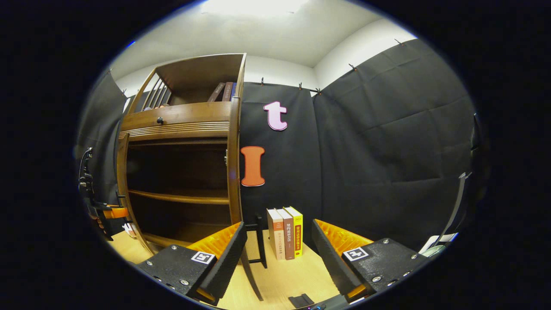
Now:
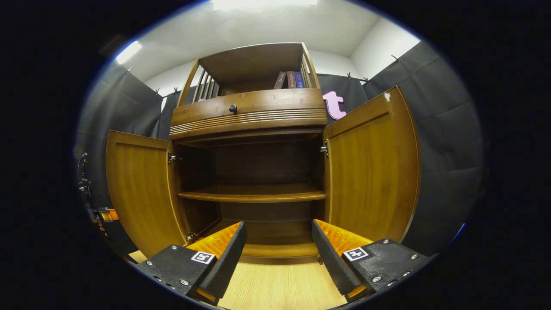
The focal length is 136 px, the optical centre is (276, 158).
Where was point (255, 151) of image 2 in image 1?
[189, 157]
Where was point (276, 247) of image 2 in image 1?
hidden
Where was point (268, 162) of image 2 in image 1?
[200, 168]
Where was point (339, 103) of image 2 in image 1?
[281, 114]
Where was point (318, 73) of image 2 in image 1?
[266, 83]
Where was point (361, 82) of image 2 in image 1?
[312, 93]
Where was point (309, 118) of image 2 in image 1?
[215, 130]
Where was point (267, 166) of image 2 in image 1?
[199, 171]
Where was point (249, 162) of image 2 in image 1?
[184, 167]
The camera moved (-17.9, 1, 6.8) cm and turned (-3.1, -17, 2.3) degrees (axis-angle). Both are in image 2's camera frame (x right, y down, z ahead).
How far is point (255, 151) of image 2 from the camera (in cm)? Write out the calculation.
In image 1: (189, 157)
Lens distortion: too large to triangulate
Depth by eye ≈ 78.7 cm
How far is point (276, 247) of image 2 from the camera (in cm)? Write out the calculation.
In image 1: hidden, so can't triangulate
Depth by eye ≈ 46.6 cm
